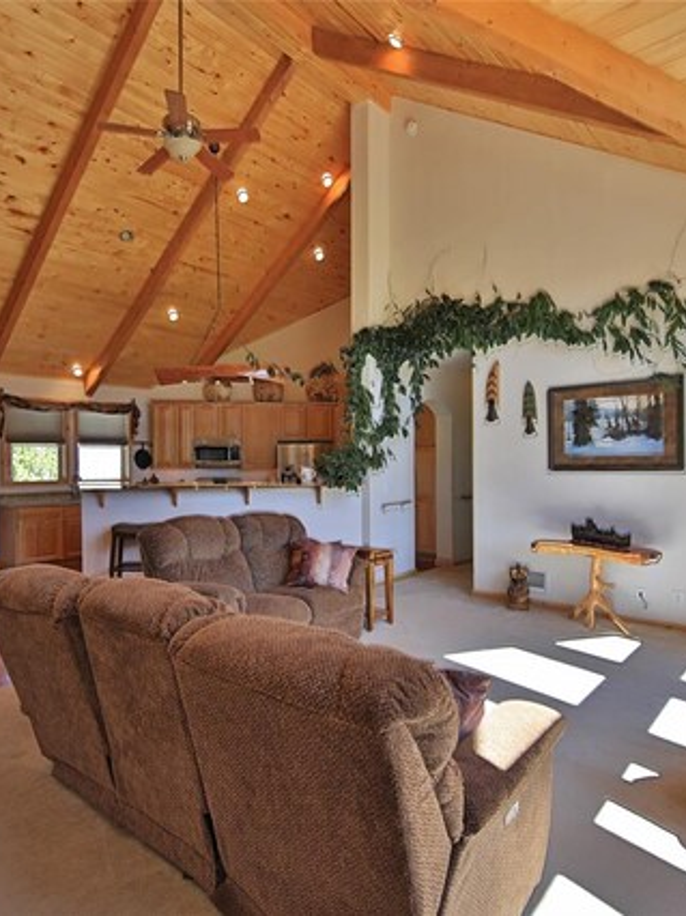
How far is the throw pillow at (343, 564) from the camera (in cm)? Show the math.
Edge pixels: (345, 544), (336, 589)
Physical size ≈ 34.7 cm
Size in the image = √((345 − 336)² + (589 − 544)²) = 46 px
Focal length ≈ 580 px
Distance = focal length × physical size ÷ size in the image = 580 × 34.7 ÷ 46 = 437.5 cm
